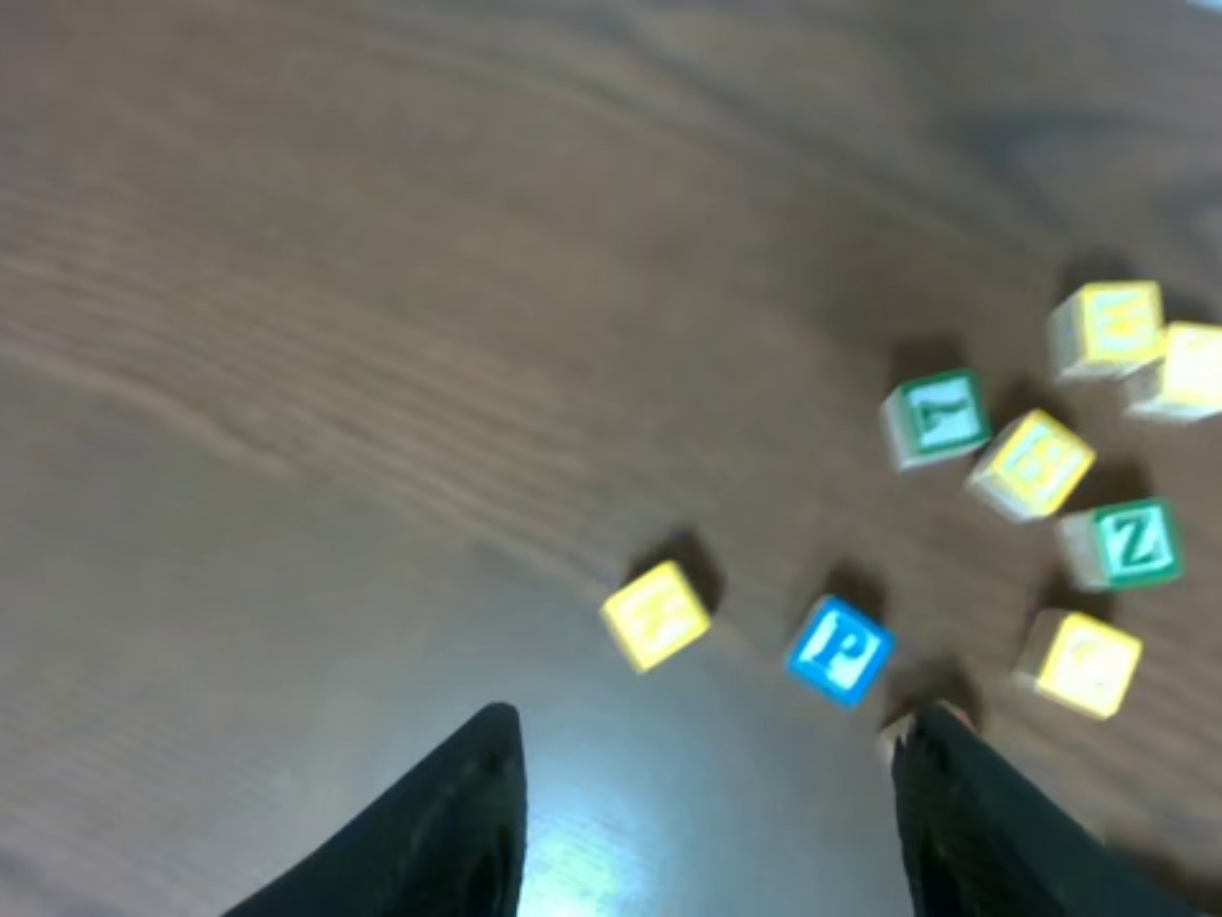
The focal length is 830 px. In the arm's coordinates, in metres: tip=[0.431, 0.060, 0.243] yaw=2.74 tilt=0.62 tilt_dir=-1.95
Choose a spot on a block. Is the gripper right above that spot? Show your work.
Block: at (1118, 538)
Spot straight below the gripper: (709, 638)
Offset right in the image ~ 0.155 m
Offset up in the image ~ 0.040 m
Image right, in the arm's axes = (cos(yaw), sin(yaw)) = (cos(2.74), sin(2.74)) = (-0.920, 0.391)
Image up, in the arm's axes = (-sin(yaw), cos(yaw)) = (-0.391, -0.920)
Move = offset right * image right + offset up * image up = 0.155 * (-0.920, 0.391) + 0.040 * (-0.391, -0.920) = (-0.158, 0.024) m
Goal = tip + move = (0.431, 0.060) + (-0.158, 0.024) = (0.273, 0.084) m
Length of the move = sqrt((-0.158)**2 + 0.024**2) = 0.160 m
Lined up (within 0.02 m)? 0.160 >= 0.02, so no
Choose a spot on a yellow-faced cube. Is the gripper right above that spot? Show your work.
Yellow-faced cube: at (655, 612)
Spot straight below the gripper: (709, 638)
Offset right in the image ~ -0.021 m
Offset up in the image ~ 0.011 m
Image right, in the arm's axes = (cos(yaw), sin(yaw)) = (cos(2.74), sin(2.74)) = (-0.920, 0.391)
Image up, in the arm's axes = (-sin(yaw), cos(yaw)) = (-0.391, -0.920)
Move = offset right * image right + offset up * image up = -0.021 * (-0.920, 0.391) + 0.011 * (-0.391, -0.920) = (0.015, -0.018) m
Goal = tip + move = (0.431, 0.060) + (0.015, -0.018) = (0.446, 0.042) m
Length of the move = sqrt(0.015**2 + (-0.018)**2) = 0.023 m
Lined up (within 0.02 m)? 0.023 >= 0.02, so no
